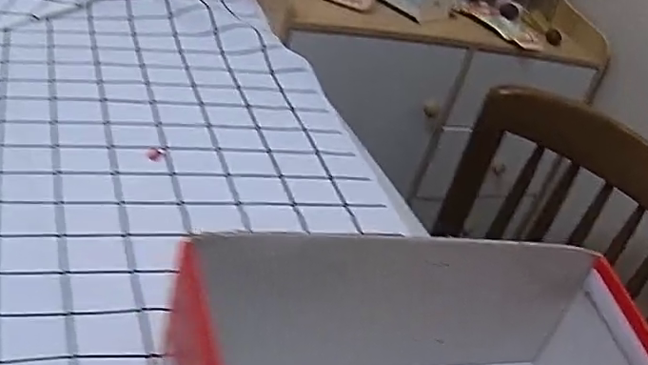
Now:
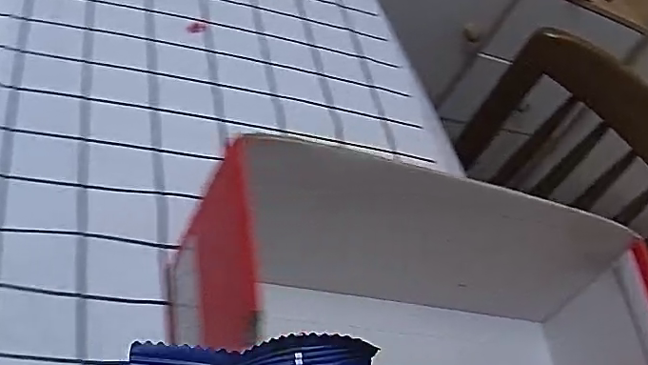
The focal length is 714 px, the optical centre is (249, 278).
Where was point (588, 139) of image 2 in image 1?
[562, 184]
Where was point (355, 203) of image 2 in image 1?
[313, 281]
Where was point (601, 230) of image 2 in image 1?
[563, 256]
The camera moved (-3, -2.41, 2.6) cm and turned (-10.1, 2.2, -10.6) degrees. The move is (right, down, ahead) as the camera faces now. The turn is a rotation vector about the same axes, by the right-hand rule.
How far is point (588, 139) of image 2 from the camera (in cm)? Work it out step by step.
Same point in image 1: (562, 184)
Lens distortion: too large to triangulate
Depth by eye: about 87.7 cm
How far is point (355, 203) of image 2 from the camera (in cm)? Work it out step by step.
Same point in image 1: (313, 281)
Lens distortion: small
Corrected for the turn = (313, 281) rotated by (10.1, -2.2, 10.6) degrees = (296, 164)
Disparity in x = 296 - 355 = -59 px
Pixels from centre = 296 - 249 = 47 px
Depth = (focal length * move right - pixels from centre * move ahead) / disparity = (714 * (-3) - 47 * 2.6) / (-59) = (-2142 - 122.2) / (-59) = -2264.2 / (-59) = 38.4 cm
